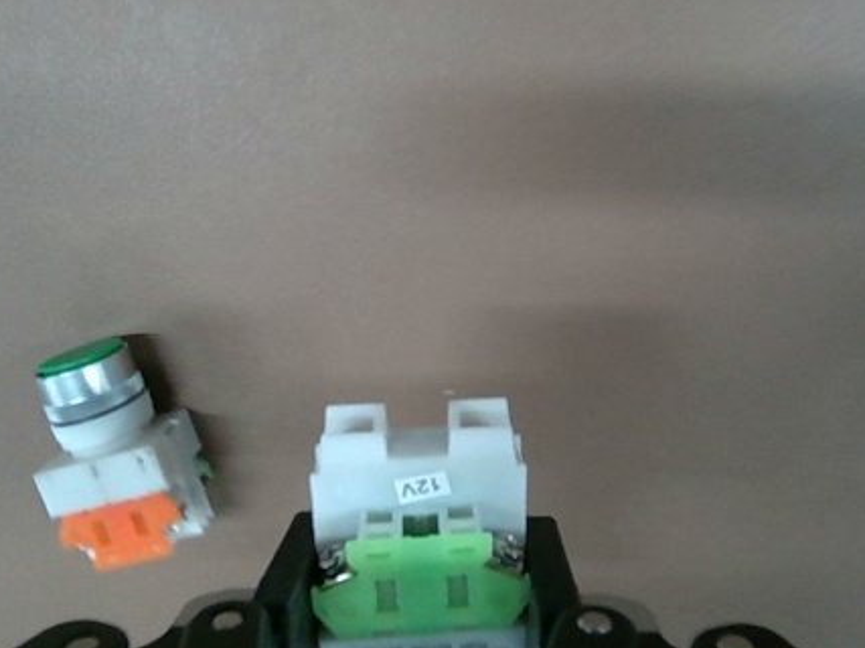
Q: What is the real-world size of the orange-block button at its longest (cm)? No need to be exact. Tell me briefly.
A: 3 cm or so.
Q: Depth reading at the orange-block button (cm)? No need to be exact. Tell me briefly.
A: Close to 23 cm.
